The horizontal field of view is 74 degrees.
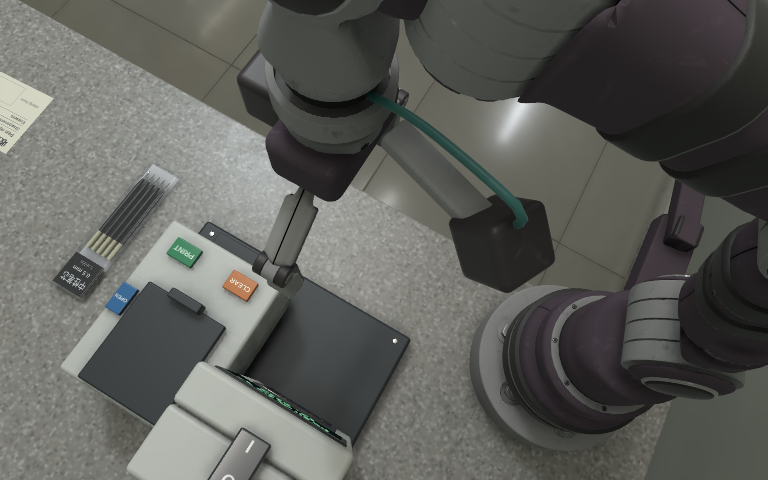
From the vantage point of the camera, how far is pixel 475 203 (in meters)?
0.168

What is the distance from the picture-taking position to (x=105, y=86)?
0.652 metres

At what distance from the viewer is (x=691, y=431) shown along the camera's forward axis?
0.907 meters

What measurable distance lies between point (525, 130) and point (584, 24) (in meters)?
1.666

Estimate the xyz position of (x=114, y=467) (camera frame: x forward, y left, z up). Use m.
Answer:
(0.515, 0.272, -0.230)

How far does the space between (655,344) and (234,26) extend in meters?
1.765

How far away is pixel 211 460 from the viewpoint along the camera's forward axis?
1.020ft

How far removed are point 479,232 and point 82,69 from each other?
2.254 feet

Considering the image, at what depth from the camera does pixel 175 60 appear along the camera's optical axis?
5.517 feet

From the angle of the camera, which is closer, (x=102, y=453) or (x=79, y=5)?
(x=102, y=453)

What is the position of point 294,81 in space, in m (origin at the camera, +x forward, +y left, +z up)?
(0.155, 0.027, 0.048)

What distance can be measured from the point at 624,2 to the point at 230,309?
1.436 ft

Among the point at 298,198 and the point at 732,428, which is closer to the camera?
the point at 298,198

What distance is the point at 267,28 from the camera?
0.452 feet

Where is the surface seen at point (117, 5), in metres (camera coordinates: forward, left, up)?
(1.735, 0.905, 0.797)

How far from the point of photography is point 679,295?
287mm

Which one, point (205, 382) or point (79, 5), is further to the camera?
point (79, 5)

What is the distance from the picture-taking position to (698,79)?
11.6 cm

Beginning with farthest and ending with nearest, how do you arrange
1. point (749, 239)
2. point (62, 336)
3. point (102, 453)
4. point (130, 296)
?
point (62, 336), point (102, 453), point (130, 296), point (749, 239)

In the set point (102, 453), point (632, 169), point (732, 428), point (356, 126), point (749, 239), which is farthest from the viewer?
point (632, 169)

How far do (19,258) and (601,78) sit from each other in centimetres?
65.1

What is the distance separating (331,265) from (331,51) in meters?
0.470

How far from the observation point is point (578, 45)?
0.109 m
